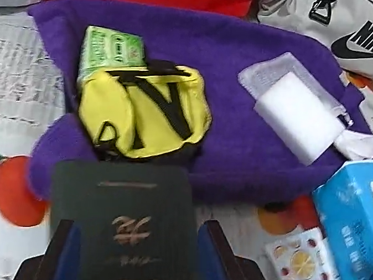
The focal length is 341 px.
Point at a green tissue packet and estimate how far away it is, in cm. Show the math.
Pixel: (111, 47)
Edge pixels: (80, 55), (144, 63)
Apparent span = √((144 - 80)² + (63 - 55)²) = 64 px
Physical span ≈ 5.5 cm
Depth = focal length · physical span / apparent span = 341 · 5.5 / 64 = 29.3 cm
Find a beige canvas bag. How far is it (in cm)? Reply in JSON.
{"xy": [349, 19], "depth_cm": 38.5}
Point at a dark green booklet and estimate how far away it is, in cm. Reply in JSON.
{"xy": [131, 268], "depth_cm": 15.3}
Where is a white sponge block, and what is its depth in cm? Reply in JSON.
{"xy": [297, 119], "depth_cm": 29.3}
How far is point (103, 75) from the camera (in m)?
0.241
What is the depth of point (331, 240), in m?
0.259
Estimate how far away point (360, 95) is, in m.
0.337
